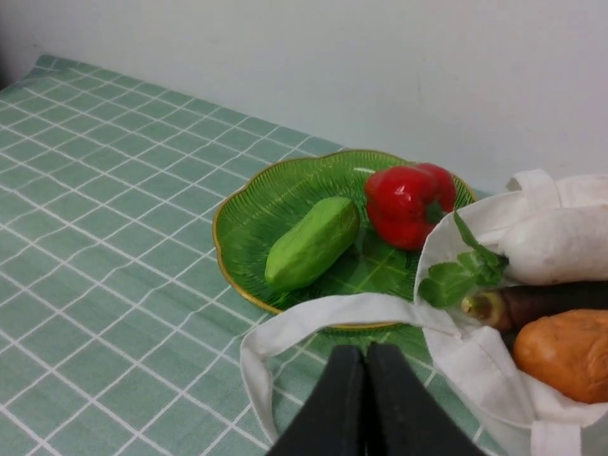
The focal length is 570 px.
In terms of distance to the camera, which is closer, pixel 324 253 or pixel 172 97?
pixel 324 253

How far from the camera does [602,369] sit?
34.8 centimetres

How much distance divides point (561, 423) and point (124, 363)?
30.5 cm

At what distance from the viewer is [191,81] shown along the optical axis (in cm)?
81.1

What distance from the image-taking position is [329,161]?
60.2 centimetres

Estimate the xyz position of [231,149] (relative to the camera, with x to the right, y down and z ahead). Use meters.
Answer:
(-0.087, -0.095, 0.702)

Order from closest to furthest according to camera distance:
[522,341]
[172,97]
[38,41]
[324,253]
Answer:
[522,341]
[324,253]
[172,97]
[38,41]

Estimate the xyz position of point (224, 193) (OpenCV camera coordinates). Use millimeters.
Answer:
(-86, -37, 626)

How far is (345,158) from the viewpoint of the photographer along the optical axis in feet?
1.99

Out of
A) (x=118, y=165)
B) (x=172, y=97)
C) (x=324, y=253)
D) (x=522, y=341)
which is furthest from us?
(x=172, y=97)

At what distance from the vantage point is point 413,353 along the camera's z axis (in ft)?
1.44

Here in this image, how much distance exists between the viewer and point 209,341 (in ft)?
1.49

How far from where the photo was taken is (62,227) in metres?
0.57

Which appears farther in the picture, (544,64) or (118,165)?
(118,165)

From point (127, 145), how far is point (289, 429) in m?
0.66

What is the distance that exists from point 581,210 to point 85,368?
38.4 centimetres

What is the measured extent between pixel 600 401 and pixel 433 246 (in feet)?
0.50

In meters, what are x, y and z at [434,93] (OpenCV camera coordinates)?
(0.141, -0.145, 0.615)

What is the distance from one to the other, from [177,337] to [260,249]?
0.398 ft

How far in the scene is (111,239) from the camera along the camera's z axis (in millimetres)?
559

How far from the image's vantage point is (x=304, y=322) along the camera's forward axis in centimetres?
38.3

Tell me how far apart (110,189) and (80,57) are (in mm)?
390
